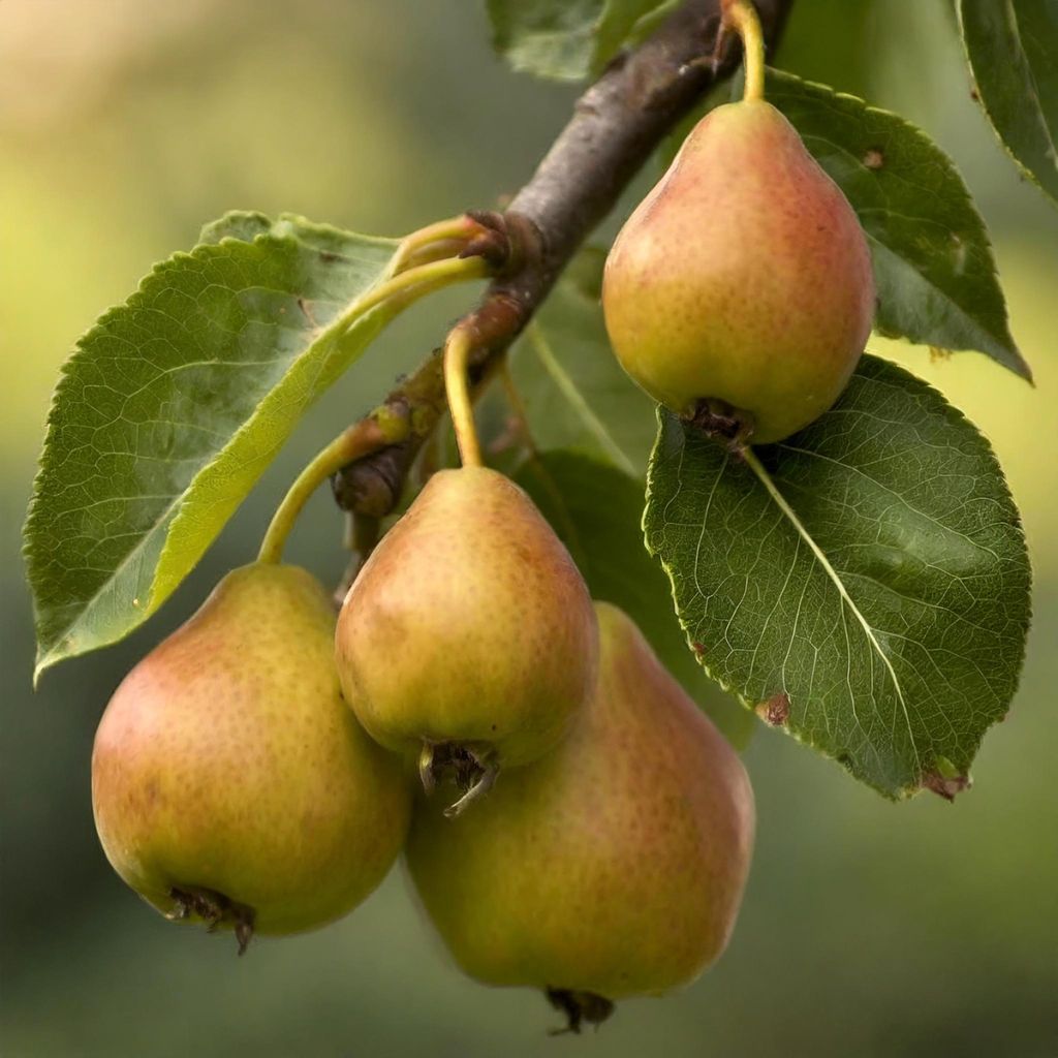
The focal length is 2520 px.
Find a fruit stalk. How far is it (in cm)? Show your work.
Position in the image: (323, 470)
Edges: (257, 560), (389, 413)
Span in the image = √((389 - 257)² + (560 - 413)²) = 198 px
Physical span ≈ 3.2 cm
Distance from the camera = focal length · physical span / span in the image = 2520 · 3.2 / 198 = 40.7 cm
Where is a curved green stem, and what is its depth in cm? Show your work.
Position in the image: (414, 284)
Edges: (335, 320), (484, 260)
Span in the image = √((484 - 335)² + (320 - 260)²) = 161 px
Physical span ≈ 2.6 cm
Distance from the camera = focal length · physical span / span in the image = 2520 · 2.6 / 161 = 40.7 cm
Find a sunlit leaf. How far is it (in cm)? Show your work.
Position in the image: (184, 416)
Edges: (38, 671), (317, 226)
Span in the image = √((317 - 38)² + (671 - 226)²) = 525 px
Physical span ≈ 8.4 cm
Distance from the camera = focal length · physical span / span in the image = 2520 · 8.4 / 525 = 40.3 cm
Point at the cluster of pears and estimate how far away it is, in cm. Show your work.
Position in the image: (457, 709)
Edges: (114, 698), (748, 826)
Span in the image = √((748 - 114)² + (826 - 698)²) = 647 px
Physical span ≈ 10.0 cm
Distance from the camera = focal length · physical span / span in the image = 2520 · 10.0 / 647 = 38.9 cm
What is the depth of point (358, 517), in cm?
41.6
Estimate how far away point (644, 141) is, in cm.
45.3
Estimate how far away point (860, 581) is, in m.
0.388
